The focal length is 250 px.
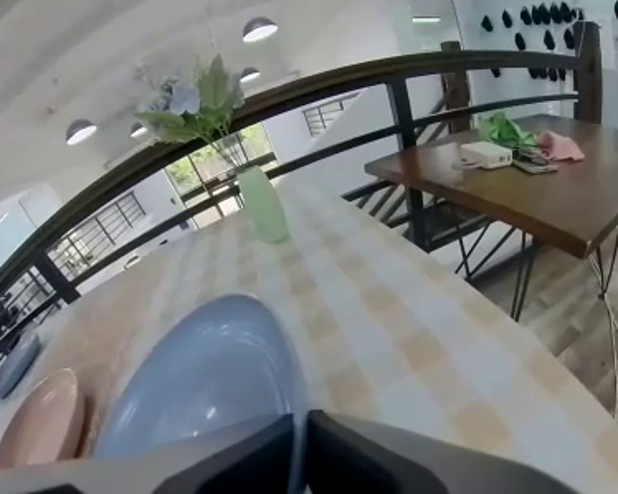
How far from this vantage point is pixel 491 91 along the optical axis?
328.4 cm

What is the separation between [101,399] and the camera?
0.23m

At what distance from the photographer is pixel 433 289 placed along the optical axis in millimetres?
226

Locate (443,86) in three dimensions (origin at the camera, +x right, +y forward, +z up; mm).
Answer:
(1384, 2297, 1722)

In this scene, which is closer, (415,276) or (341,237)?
(415,276)

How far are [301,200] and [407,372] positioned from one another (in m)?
0.47

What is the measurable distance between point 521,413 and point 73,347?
2.288 ft

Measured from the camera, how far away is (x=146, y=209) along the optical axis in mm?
7070

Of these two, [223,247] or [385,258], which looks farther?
[223,247]

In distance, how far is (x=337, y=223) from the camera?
0.41m

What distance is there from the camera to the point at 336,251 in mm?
342

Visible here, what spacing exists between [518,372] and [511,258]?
1.50 meters

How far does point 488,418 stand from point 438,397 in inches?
1.41

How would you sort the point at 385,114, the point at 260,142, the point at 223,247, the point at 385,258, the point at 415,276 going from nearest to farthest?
the point at 415,276
the point at 385,258
the point at 223,247
the point at 385,114
the point at 260,142

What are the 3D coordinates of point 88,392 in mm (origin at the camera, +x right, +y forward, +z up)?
(-324, 248, -196)

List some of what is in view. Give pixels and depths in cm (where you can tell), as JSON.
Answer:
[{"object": "wooden table", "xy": [521, 179], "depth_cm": 39.1}, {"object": "large blue plate", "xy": [205, 379]}, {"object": "pink plate", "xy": [43, 420]}, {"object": "railing", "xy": [318, 96], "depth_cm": 73.6}]

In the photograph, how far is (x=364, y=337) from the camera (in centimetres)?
20.4

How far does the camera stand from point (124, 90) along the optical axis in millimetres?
4577
